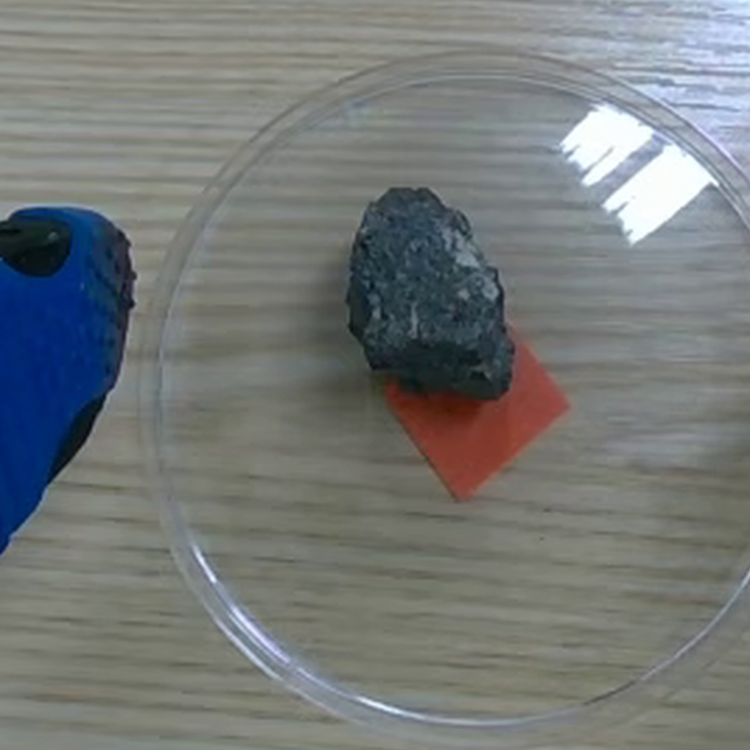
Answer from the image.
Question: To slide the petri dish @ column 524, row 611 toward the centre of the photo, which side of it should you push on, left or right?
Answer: right

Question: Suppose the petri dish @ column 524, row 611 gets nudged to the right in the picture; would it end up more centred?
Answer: no

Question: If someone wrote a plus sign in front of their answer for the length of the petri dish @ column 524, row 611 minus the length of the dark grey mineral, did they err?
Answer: no

